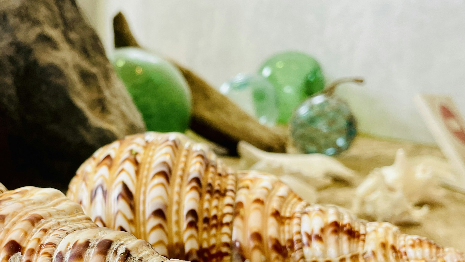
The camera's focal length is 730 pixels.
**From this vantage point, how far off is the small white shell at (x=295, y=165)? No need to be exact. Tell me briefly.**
Somewhere near 77 centimeters.

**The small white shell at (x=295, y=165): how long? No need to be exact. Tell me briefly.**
About 13 centimeters, I think.

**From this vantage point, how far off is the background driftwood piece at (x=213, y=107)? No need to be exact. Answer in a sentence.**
The background driftwood piece at (x=213, y=107) sits about 86 centimeters away.

